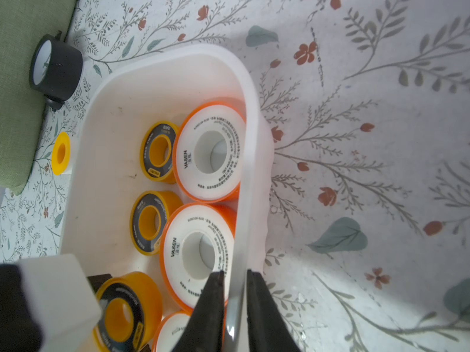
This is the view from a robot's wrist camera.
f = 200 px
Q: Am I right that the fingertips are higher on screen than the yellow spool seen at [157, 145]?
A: No.
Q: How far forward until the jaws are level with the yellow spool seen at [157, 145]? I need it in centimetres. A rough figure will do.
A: Only counting the approach direction, the yellow spool seen at [157, 145] is forward of the fingertip plane by 11 cm.
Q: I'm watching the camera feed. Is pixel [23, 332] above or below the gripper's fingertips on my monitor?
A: Pixel [23, 332] appears below the gripper's fingertips in the photo.
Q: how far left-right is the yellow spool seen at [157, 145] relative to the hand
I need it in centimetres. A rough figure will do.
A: In the left-right direction, the yellow spool seen at [157, 145] is displaced from the claw by 7 cm left.
